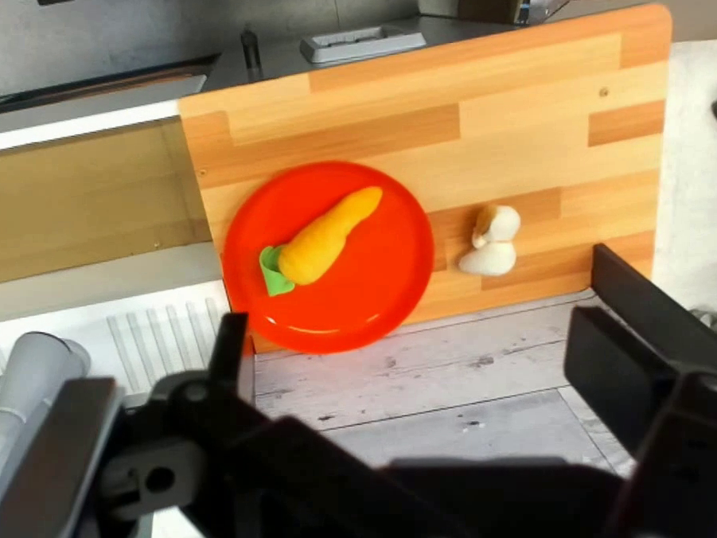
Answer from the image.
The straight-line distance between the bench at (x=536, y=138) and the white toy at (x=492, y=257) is 0.112m.
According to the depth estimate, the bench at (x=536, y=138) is 0.531m from the camera.
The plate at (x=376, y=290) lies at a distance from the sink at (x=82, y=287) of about 0.294m.
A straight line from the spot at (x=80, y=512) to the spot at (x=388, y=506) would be 0.043m long.
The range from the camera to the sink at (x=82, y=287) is 0.569m.
